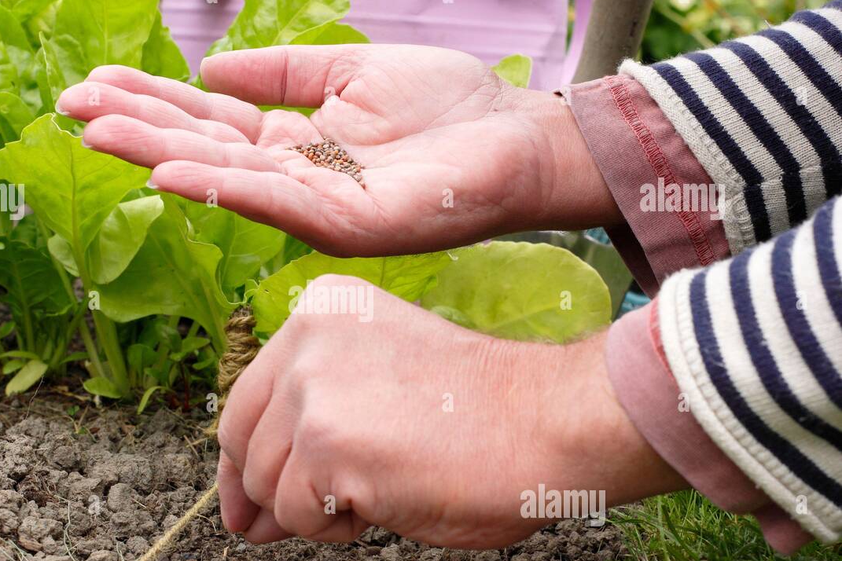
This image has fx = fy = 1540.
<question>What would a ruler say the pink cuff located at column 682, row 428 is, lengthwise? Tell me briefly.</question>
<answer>About 10.5 centimetres.</answer>
